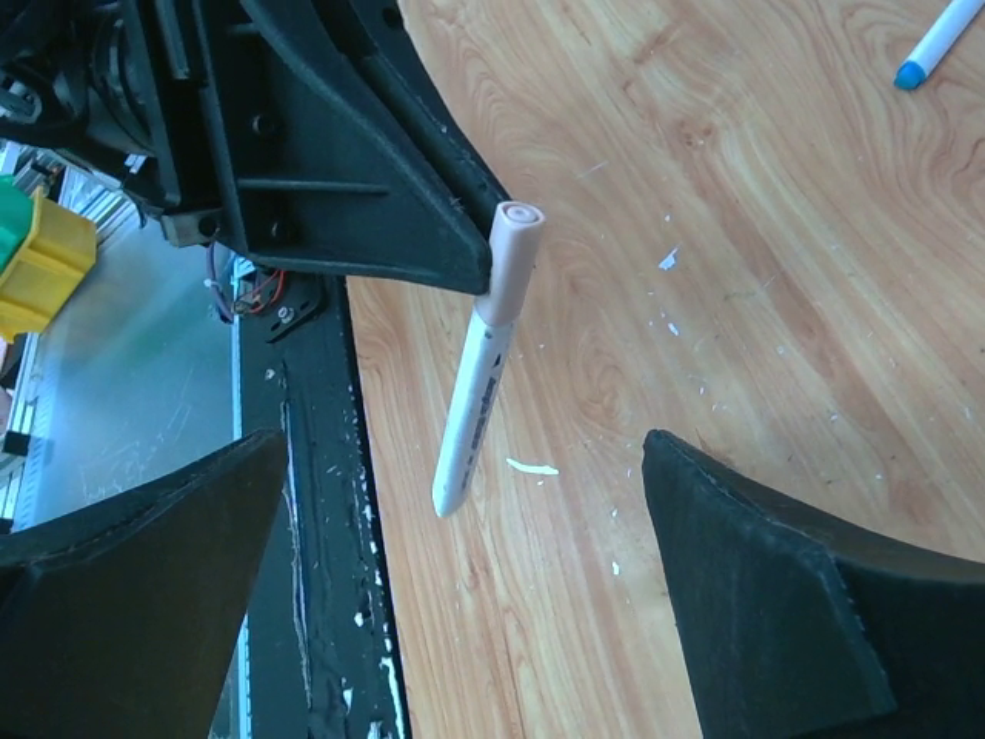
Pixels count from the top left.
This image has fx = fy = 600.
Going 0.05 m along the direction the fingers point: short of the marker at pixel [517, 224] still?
No.
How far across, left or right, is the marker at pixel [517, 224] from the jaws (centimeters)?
1.3 cm right.
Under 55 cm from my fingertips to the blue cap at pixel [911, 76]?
Yes.
